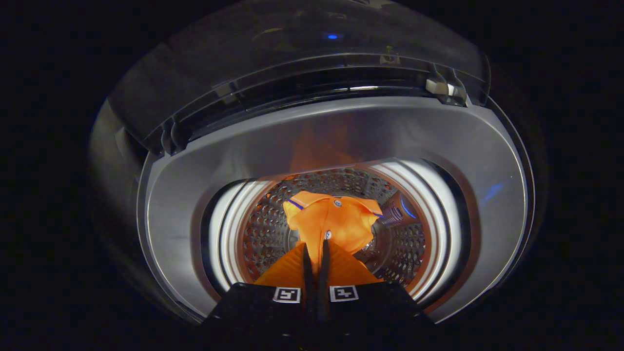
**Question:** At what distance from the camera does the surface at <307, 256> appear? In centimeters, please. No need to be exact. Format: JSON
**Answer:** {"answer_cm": 12}

